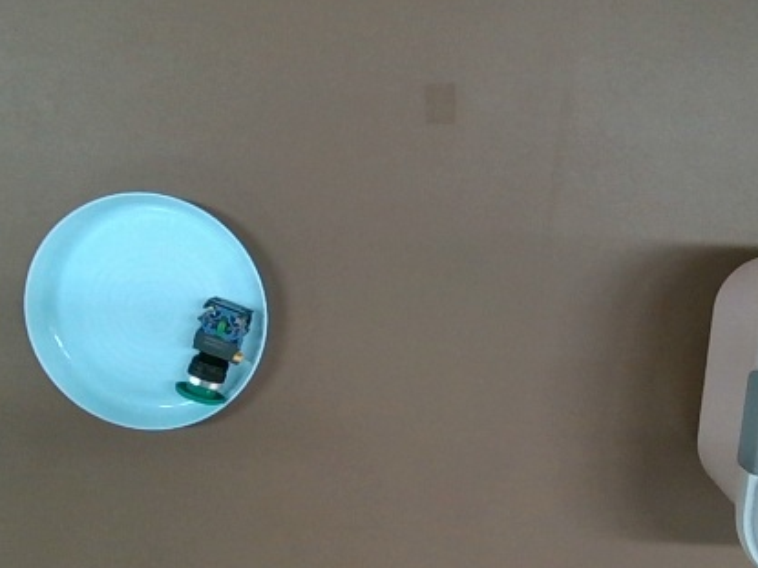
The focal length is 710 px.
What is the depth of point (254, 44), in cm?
52.5
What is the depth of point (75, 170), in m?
0.539
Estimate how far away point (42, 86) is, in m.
0.526
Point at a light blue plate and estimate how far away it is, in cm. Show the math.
Location: (125, 271)
Endpoints: (58, 224), (233, 398)
Size in pixels = sqrt((233 - 58)**2 + (398 - 224)**2) = 247 px
Real size ~ 18.6 cm
Distance from the camera = focal length * real size / size in pixels = 710 * 18.6 / 247 = 53.5 cm
